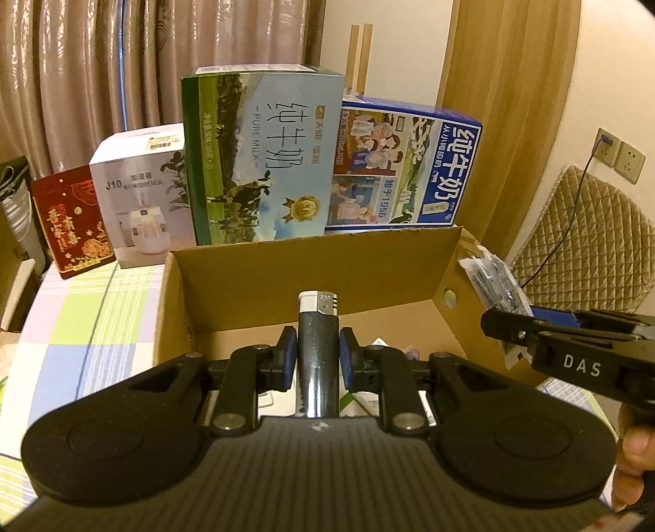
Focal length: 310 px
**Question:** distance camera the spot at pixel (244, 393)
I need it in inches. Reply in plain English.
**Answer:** The range from the camera to the spot at pixel (244, 393) is 2.8 inches.

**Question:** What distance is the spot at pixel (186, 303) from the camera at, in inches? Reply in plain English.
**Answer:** The spot at pixel (186, 303) has a depth from the camera of 11.9 inches.

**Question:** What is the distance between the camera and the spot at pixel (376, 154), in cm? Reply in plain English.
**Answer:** Relative to the camera, the spot at pixel (376, 154) sits at a depth of 46.5 centimeters.

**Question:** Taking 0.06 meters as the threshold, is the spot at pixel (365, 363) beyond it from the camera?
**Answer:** yes

